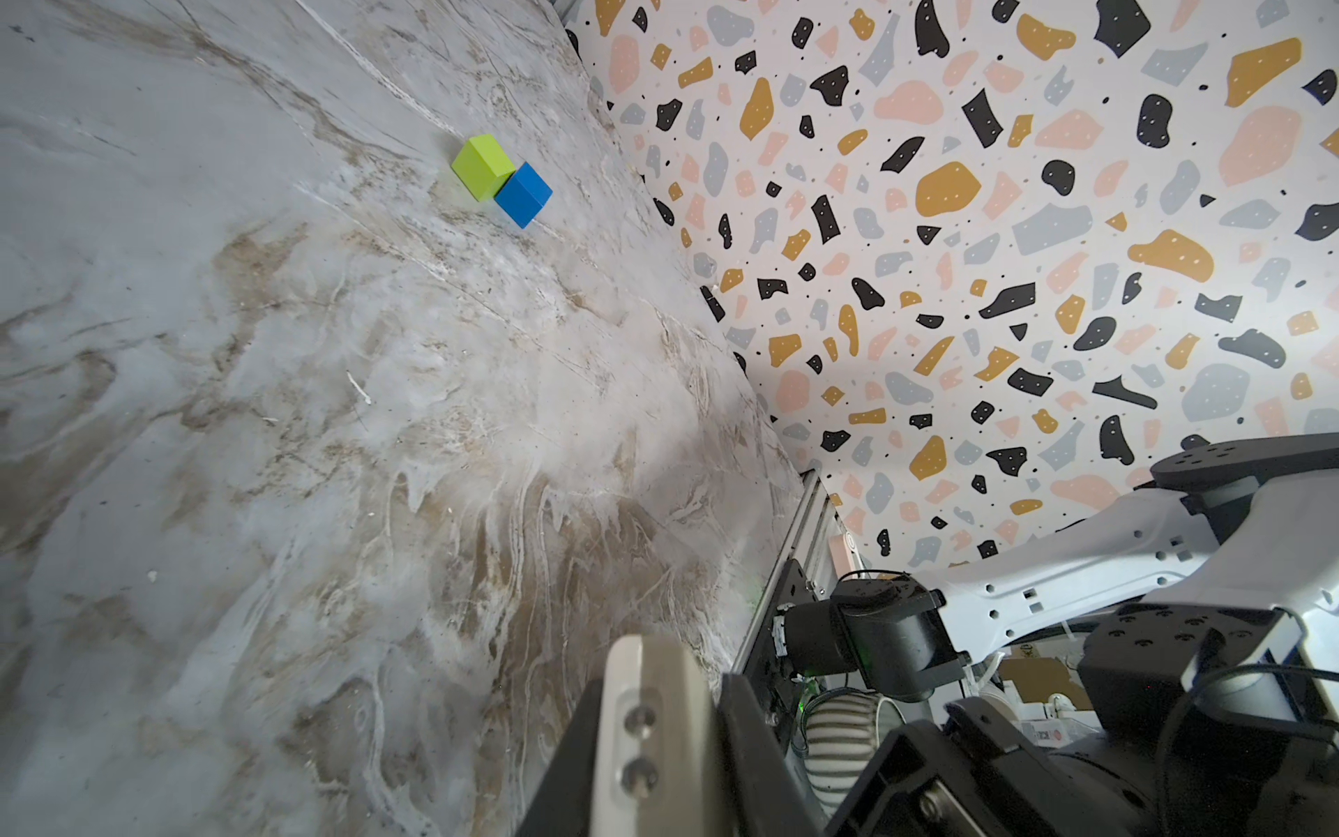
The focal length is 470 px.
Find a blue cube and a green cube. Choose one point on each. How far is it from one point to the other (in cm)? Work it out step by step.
Blue cube: at (527, 193), depth ≈ 38.4 cm
Green cube: at (481, 167), depth ≈ 35.8 cm
Offset in the image plane ≈ 2.8 cm
Depth offset = 38.4 − 35.8 = 2.6 cm
Total distance = √(offset in the image plane² + depth offset²) = √(2.8² + 2.6²) = 3.8 cm
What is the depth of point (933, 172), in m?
0.563
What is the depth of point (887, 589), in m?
0.390
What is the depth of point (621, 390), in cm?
42.7
